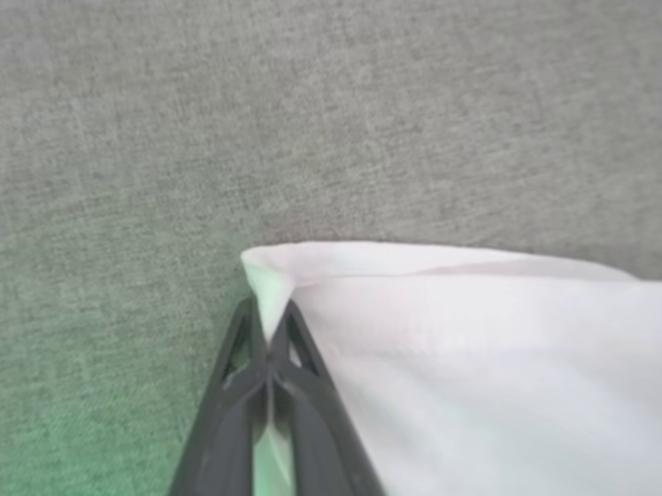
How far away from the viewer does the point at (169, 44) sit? Roughly 10.8 cm from the viewpoint.
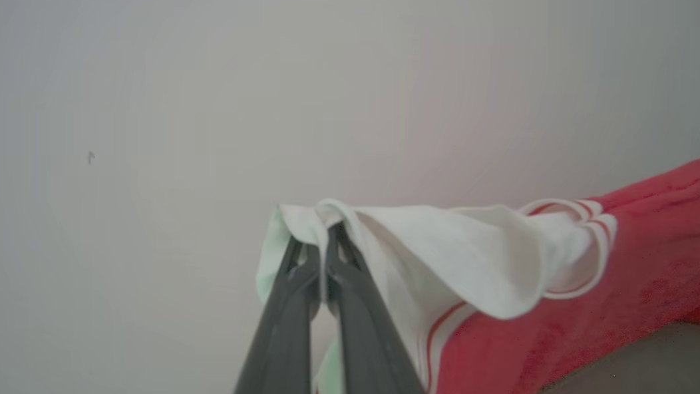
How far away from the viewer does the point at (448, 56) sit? Roughly 33.6 cm from the viewpoint.
